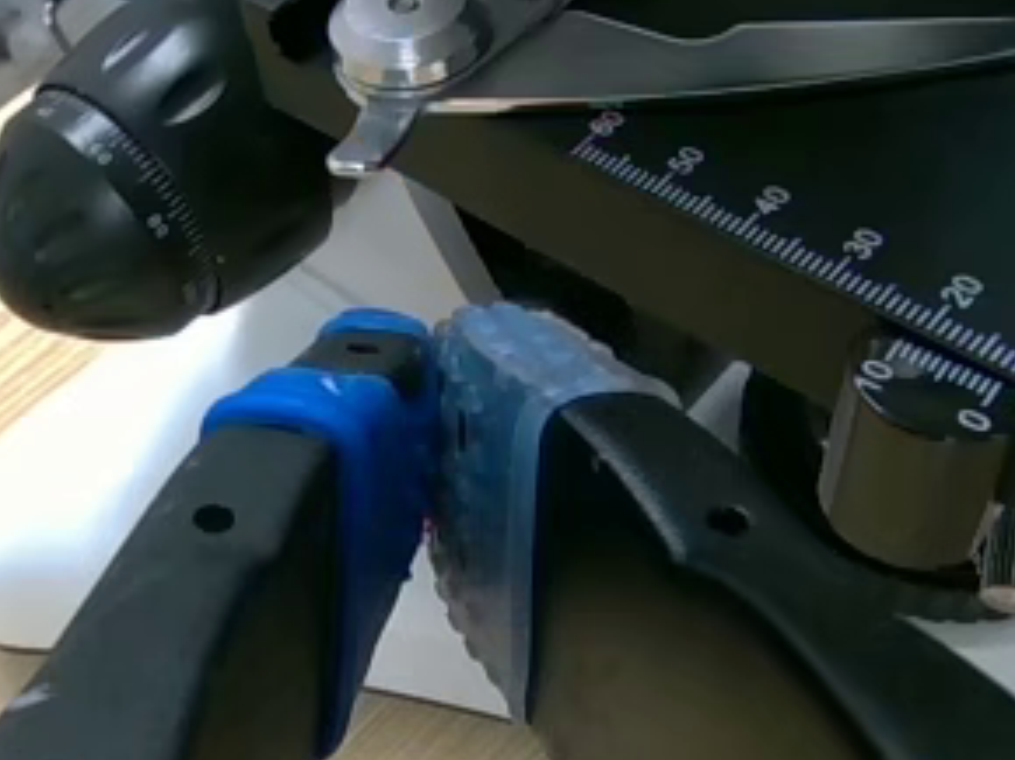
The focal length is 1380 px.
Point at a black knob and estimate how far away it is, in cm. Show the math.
Position in the image: (155, 166)
Edges: (59, 60), (222, 310)
Apparent size = √((222 - 59)² + (310 - 60)²) = 298 px
Physical size ≈ 4.9 cm
Depth = focal length · physical size / apparent size = 1380 · 4.9 / 298 = 22.7 cm
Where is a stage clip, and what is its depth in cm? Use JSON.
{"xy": [687, 43], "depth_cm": 14.6}
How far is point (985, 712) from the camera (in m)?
0.074
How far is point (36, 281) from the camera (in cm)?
22.5
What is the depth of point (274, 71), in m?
0.174
